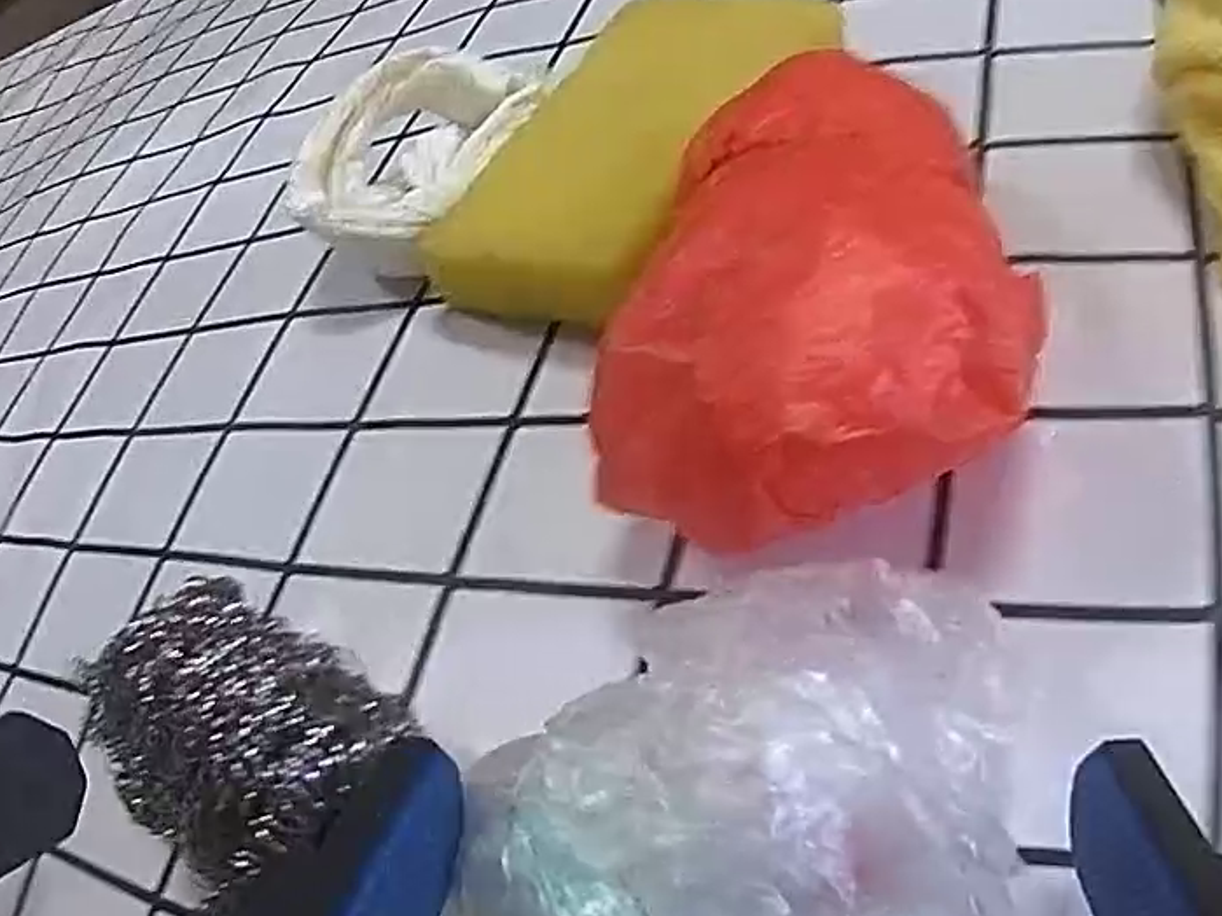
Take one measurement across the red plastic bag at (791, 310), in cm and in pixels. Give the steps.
Real span ≈ 6.0 cm
Edges: (657, 248), (1021, 417)
Apparent span = √((1021 − 657)² + (417 − 248)²) = 401 px
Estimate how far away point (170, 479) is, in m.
0.248
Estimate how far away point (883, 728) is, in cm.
10.7
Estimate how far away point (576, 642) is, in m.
0.181
